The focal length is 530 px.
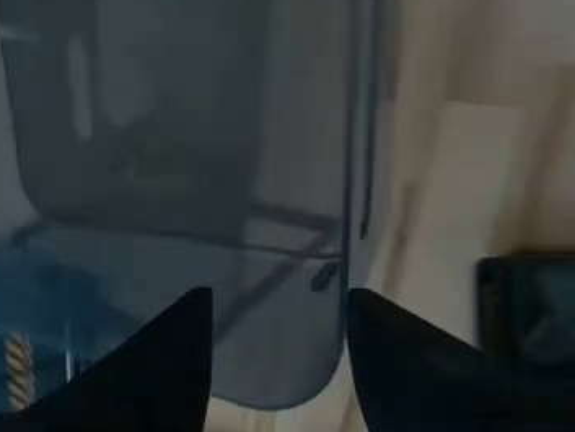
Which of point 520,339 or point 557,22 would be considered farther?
point 520,339

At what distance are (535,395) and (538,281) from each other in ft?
0.882

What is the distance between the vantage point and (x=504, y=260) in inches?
12.34

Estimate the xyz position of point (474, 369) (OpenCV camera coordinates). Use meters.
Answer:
(0.025, 0.021, 0.074)

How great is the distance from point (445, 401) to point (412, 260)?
0.276m

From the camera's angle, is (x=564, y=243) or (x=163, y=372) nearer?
(x=163, y=372)

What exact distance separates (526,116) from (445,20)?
68mm

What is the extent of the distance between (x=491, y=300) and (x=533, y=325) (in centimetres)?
3.0

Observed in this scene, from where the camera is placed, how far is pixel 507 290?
318 mm

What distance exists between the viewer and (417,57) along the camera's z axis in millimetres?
306

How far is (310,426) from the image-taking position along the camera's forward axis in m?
0.404

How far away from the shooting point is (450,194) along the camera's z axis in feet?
1.051

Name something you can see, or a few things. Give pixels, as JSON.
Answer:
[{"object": "grey basket", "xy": [181, 139]}]

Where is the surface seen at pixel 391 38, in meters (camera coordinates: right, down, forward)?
(0.059, -0.101, 0.309)

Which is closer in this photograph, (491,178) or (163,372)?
(163,372)

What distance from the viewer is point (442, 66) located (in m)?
0.303

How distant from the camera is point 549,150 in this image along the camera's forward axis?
0.969 feet

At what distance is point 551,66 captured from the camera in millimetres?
285
